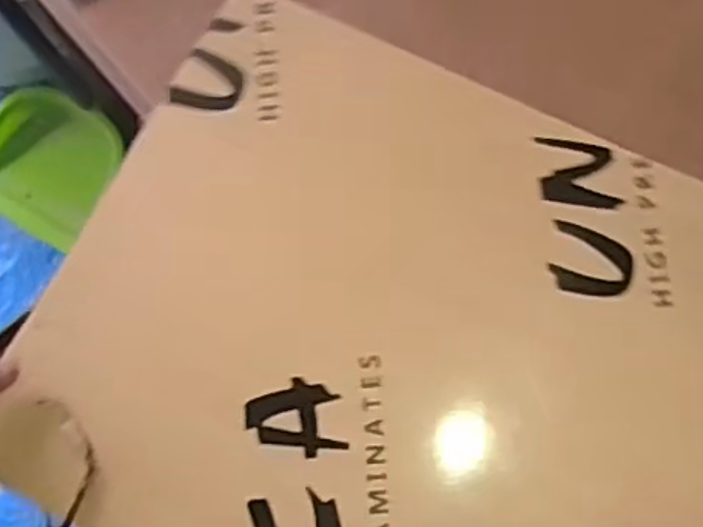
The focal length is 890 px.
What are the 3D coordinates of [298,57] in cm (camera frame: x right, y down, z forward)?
(-3.6, -14.6, 63.3)

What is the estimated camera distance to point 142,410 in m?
0.564

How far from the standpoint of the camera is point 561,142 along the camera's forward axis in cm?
61.1

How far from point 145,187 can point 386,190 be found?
0.528 feet

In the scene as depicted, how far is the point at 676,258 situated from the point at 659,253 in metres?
0.011

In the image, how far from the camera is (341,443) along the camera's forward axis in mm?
560

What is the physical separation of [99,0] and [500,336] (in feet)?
1.348

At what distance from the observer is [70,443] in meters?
0.557

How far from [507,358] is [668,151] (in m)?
0.192

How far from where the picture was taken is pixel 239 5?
64.1cm

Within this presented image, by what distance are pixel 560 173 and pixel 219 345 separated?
0.258 m

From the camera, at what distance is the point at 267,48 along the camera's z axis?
63.6 centimetres

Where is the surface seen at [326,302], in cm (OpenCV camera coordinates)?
(-1.6, 2.6, 58.9)

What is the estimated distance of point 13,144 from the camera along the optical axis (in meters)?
1.473

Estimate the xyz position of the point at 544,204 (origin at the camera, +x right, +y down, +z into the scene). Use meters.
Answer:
(0.133, -0.040, 0.600)

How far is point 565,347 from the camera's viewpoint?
56.8 cm

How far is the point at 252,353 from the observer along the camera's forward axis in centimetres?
57.8
